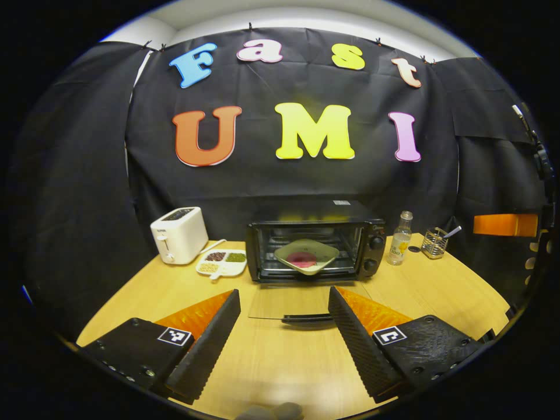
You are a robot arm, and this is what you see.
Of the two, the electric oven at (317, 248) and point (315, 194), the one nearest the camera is the electric oven at (317, 248).
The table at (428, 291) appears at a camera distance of 32 cm.
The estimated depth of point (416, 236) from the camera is 61 cm.
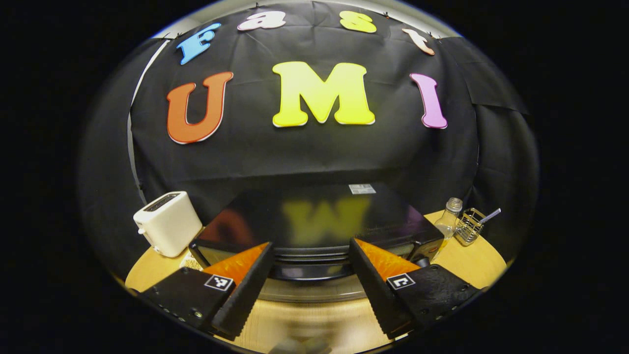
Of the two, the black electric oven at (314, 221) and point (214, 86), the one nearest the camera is the black electric oven at (314, 221).
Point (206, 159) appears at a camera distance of 42 cm.
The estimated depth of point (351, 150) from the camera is 45 cm.
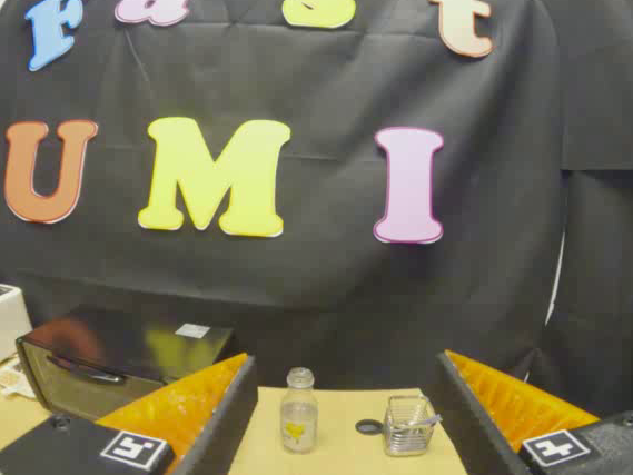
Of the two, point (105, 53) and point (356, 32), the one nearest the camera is point (105, 53).
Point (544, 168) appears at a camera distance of 77 cm.
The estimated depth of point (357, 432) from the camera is 56 cm.
